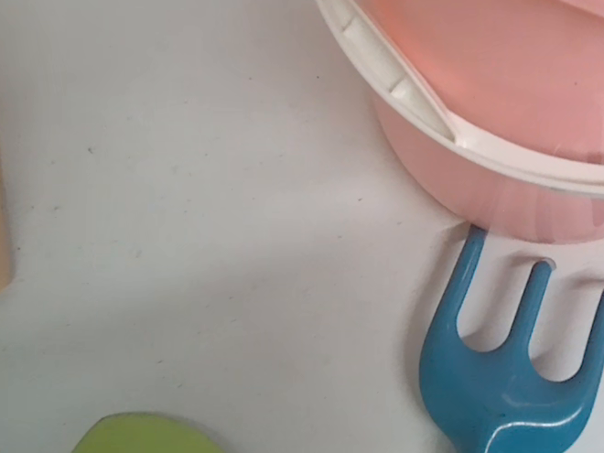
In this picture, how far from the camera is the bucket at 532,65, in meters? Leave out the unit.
0.156
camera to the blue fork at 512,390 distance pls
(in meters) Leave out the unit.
0.228
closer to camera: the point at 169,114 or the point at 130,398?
point at 130,398
